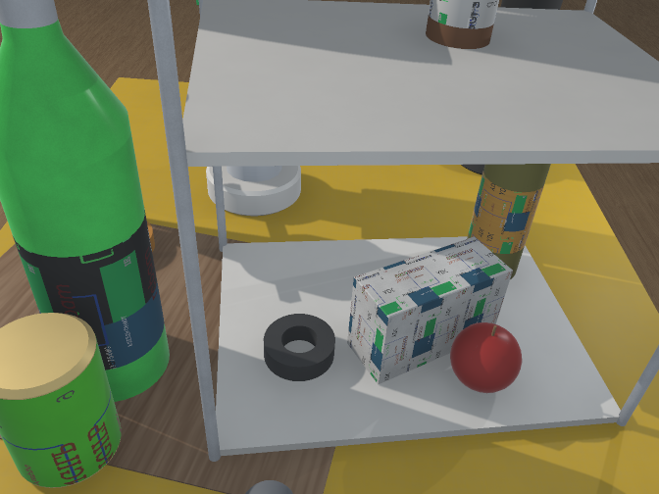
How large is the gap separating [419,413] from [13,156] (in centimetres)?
34.9

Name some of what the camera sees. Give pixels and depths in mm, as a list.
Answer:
- bottle [74, 192]: 377 mm
- can [49, 398]: 382 mm
- box [424, 306]: 480 mm

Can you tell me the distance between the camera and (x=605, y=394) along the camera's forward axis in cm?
51.8

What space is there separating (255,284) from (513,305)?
26.3cm

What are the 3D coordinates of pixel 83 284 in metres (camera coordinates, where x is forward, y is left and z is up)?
(0.421, 0.169, -0.026)

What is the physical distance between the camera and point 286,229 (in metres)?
0.70

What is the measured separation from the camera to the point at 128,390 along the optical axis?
499mm

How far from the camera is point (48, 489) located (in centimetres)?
44.2

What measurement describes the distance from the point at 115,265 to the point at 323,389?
0.20 m

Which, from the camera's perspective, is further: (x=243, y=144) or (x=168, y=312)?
(x=168, y=312)

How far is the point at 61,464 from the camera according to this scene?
0.42 metres

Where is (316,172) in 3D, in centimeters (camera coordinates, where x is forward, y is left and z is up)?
(80.0, 1.7, 9.9)

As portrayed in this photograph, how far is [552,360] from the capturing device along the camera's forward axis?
0.55 metres

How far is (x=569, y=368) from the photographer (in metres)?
0.54

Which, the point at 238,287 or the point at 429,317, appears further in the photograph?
the point at 238,287

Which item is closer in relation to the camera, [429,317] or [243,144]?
[243,144]

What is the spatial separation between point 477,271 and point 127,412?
0.31 meters

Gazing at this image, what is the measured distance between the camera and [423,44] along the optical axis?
44.0 cm
